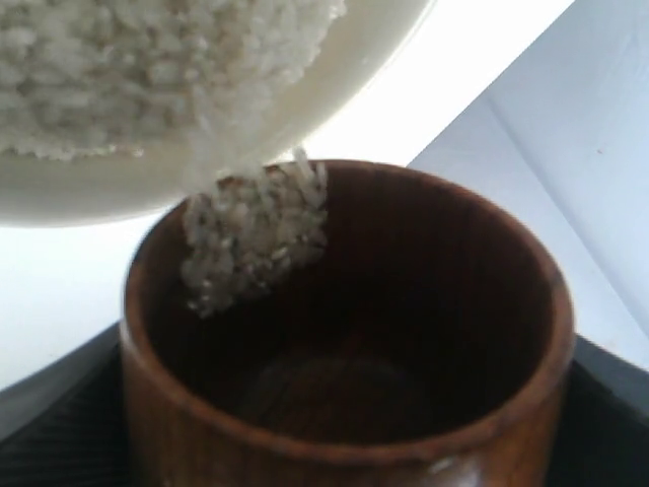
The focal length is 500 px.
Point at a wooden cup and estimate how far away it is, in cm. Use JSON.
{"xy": [345, 335], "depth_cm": 12.3}
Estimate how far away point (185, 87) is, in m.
0.122
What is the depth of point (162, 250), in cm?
9.4
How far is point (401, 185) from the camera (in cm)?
11.0
